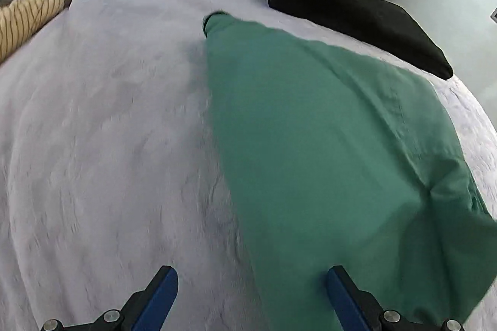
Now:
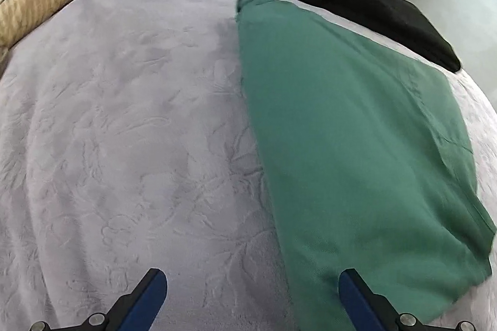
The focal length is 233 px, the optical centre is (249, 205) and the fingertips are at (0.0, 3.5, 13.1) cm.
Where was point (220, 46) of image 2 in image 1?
[193, 72]
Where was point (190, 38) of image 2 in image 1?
[163, 65]
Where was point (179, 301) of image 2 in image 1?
out of view
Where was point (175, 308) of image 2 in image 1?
out of view
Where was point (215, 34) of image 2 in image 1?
[187, 59]
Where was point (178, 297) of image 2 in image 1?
out of view
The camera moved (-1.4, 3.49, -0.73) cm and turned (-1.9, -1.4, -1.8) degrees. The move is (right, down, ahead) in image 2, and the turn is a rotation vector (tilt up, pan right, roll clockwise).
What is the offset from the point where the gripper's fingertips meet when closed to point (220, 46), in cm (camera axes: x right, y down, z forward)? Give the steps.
In image 1: (193, 72)
Lens distortion: too large to triangulate
Depth ≈ 21.8 cm
Right of the camera ≈ -3.3 cm
Down from the camera ≈ -18.1 cm
Offset = (right, down, depth) − fingertips = (-3.3, -18.1, 21.8) − (0.0, 3.5, 13.1) = (-3.3, -21.6, 8.7) cm
Between the fingers? no
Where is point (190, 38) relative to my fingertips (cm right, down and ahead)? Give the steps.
In image 1: (163, 65)
Lens distortion: too large to triangulate
Depth ≈ 21.8 cm
Right of the camera ≈ -7.0 cm
Down from the camera ≈ -19.8 cm
Offset = (right, down, depth) − fingertips = (-7.0, -19.8, 21.8) − (0.0, 3.5, 13.1) = (-7.0, -23.3, 8.7) cm
Between the fingers? no
